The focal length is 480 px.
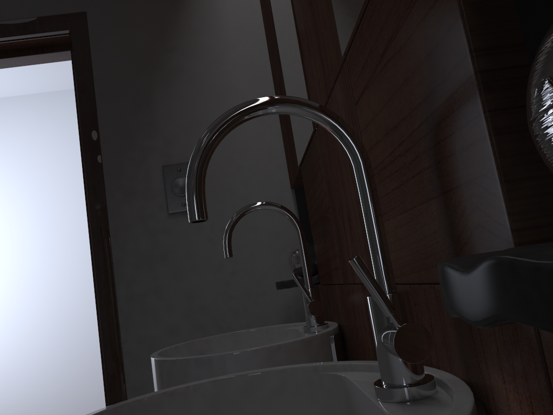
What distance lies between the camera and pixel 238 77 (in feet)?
5.44

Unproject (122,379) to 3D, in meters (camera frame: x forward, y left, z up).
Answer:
(1.48, 0.48, -0.53)

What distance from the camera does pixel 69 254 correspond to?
3082 mm

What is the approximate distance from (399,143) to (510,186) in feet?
0.64

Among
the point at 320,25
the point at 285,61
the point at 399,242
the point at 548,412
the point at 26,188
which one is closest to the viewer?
the point at 548,412

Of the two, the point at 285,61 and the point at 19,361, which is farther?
the point at 19,361

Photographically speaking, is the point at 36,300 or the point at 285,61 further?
the point at 36,300

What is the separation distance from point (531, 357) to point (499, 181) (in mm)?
119

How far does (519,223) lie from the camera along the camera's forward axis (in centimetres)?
32

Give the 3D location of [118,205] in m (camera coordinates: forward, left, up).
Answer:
(1.57, 0.52, 0.01)

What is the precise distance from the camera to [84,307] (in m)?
3.03

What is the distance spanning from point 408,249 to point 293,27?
2.24 ft

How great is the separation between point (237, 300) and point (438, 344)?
43.6 inches

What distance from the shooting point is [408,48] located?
0.45m

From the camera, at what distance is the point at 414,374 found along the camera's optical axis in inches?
17.2

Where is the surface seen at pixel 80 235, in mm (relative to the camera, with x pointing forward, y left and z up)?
(3103, 1272, -184)

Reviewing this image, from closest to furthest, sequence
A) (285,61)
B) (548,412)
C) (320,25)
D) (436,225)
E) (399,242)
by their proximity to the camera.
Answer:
(548,412) → (436,225) → (399,242) → (320,25) → (285,61)

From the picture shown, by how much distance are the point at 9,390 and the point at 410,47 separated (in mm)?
3301

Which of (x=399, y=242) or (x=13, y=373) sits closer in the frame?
(x=399, y=242)

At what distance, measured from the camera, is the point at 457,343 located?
434 millimetres

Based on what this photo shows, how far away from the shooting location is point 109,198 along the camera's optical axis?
1.57 meters

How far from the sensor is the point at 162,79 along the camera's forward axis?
5.39ft

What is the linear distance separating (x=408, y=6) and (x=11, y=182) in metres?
3.28
